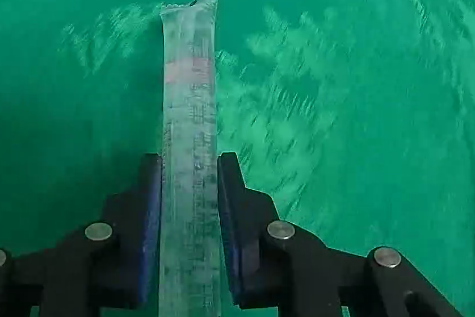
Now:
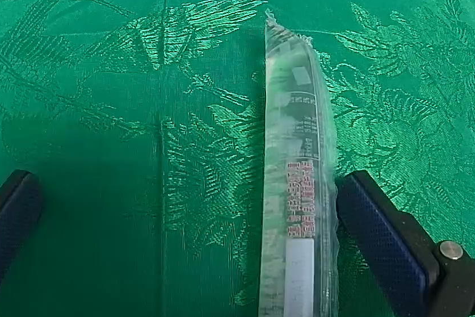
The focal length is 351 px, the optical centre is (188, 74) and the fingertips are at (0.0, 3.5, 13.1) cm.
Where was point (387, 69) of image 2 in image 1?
[291, 70]
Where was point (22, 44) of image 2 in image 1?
out of view
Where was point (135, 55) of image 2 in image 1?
[68, 61]
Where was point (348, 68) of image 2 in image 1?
[254, 69]
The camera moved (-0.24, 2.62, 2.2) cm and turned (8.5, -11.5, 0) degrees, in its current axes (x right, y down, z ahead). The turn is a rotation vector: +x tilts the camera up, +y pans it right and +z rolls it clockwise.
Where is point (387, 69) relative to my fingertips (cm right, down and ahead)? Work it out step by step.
Same point in image 1: (291, 70)
Lens distortion: noticeable, but triangulation still works here
With the camera's turn undone = (291, 70) rotated by (-8.5, 11.5, 0) degrees = (375, 124)
Parallax in y = 124 - 69 = 55 px
Pixels from centre = 124 - 74 = 50 px
Depth = (focal length * move down - pixels from centre * move ahead) / parallax = (351 * 2.62 - 50 * 2.2) / 55 = (919.62 - 110) / 55 = 809.62 / 55 = 14.7 cm
Right of the camera: about 9.5 cm
Down from the camera: about -0.2 cm
From the fingertips = (right, down, depth) - fingertips = (9.5, -0.2, 14.7) - (0.0, 3.5, 13.1) = (9.5, -3.7, 1.6) cm
Is that point where the fingertips would close? no
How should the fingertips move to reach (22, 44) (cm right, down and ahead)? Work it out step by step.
Same point in image 1: out of view, so can't triangulate
Estimated depth: about 15.1 cm
Right of the camera: about -7.8 cm
Down from the camera: about -1.4 cm
From the fingertips = (right, down, depth) - fingertips = (-7.8, -1.4, 15.1) - (0.0, 3.5, 13.1) = (-7.8, -4.9, 2.0) cm
Is that point where the fingertips would close? no
